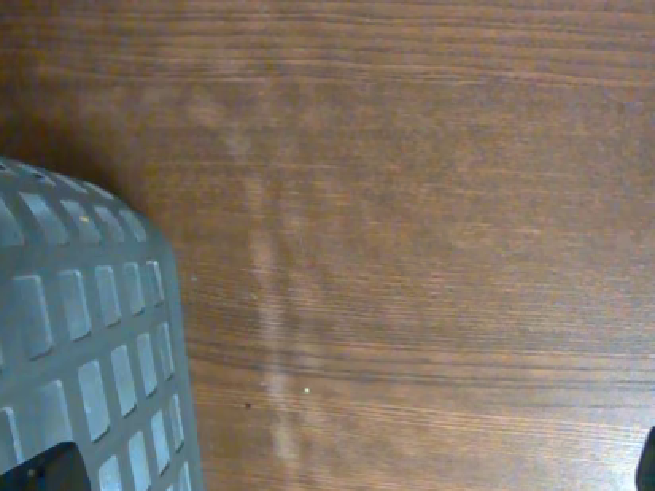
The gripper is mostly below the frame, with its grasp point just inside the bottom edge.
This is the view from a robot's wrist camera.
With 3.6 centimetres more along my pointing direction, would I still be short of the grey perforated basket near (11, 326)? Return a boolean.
true
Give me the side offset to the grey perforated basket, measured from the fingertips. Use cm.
9.9 left
